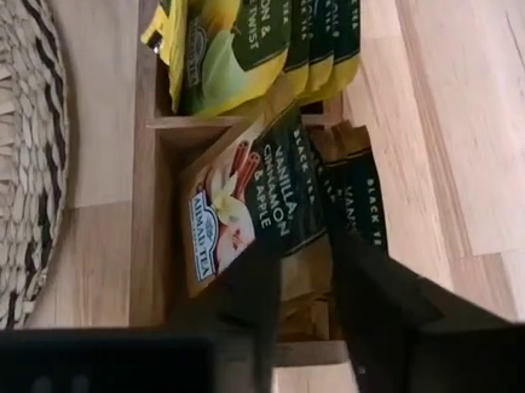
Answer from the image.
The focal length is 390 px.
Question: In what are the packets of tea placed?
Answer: The packets of tea are in a wooden box with compartments.

Question: Euclidean distance, fingertips → the upright tea at pixel [255, 194] (centimeters)? Digits only.
Answer: 2.8

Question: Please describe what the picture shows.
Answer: The picture shows a dark gripper over a compartmented wooden box of Ahmad Tea packets on a light wooden surface, with a woven item to the left.

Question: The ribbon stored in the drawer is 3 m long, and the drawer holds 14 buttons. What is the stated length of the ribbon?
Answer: The stated length of the ribbon is 3 m.

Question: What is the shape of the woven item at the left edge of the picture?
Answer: Round, with a curved edge

